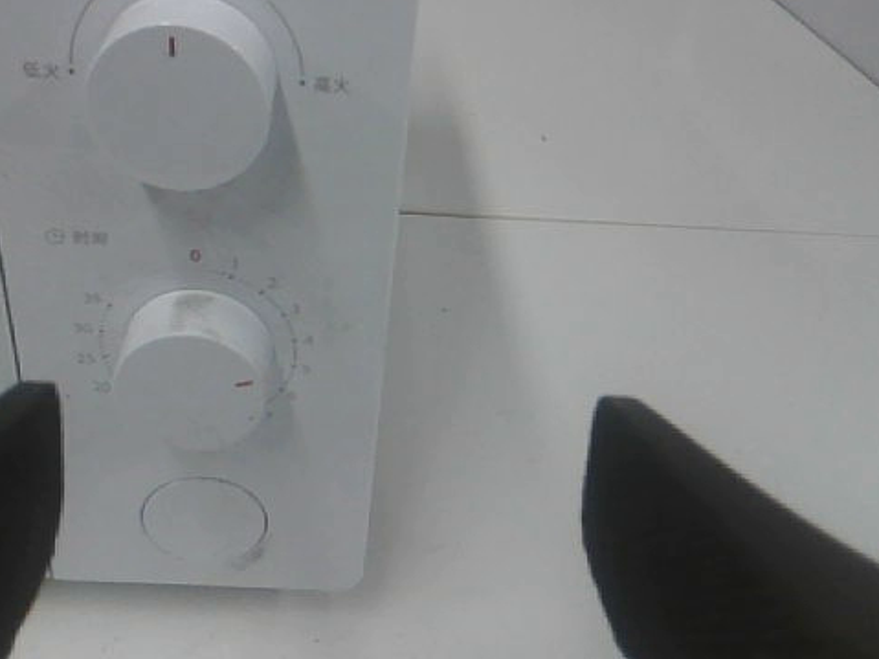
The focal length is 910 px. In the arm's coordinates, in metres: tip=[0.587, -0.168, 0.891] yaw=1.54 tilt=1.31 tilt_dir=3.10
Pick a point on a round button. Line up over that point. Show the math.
Round button: pixel (202, 520)
Spot straight below the gripper: below the picture
Gap right in the picture ≈ -0.029 m
Gap up in the picture ≈ 0.081 m
Picture right, in the arm's axes = (cos(yaw), sin(yaw)) = (cos(1.54), sin(1.54)) = (0.031, 1.000)
Picture up, in the arm's axes = (-sin(yaw), cos(yaw)) = (-1.000, 0.031)
Move = gap right × picture right + gap up × picture up = -0.029 × (0.031, 1.000) + 0.081 × (-1.000, 0.031) = (-0.082, -0.026) m
Target = tip + move = (0.587, -0.168) + (-0.082, -0.026) = (0.505, -0.194) m
Length of the move = √((-0.082)² + (-0.026)²) = 0.086 m
Lined up already (within 0.02 m)? 0.086 ≥ 0.02, so no
